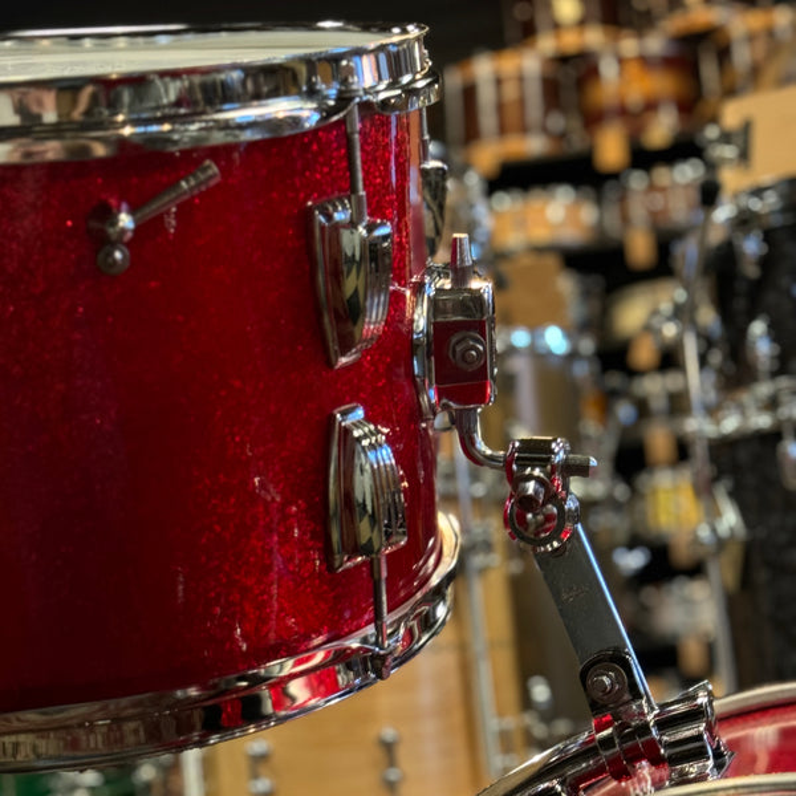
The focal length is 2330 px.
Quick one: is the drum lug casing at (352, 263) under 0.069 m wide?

Yes.

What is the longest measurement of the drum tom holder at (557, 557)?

0.23 m.

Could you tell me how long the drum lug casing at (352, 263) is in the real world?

0.10 m.

